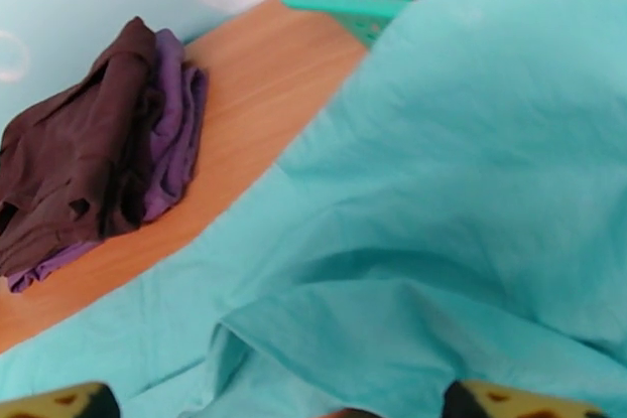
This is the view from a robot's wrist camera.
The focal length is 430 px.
Prompt: Pulling the brown garment at 76,166 toward the side edge of the photo it's closest to: right or left?
Response: left

Prompt: From which side should air be blown at the purple cloth at 176,130 to move it toward the photo's middle, right or left?
Response: left

Prompt: Measured horizontally, which side edge of the photo is a shorter distance from the brown garment at 76,166: left or right?
Response: left

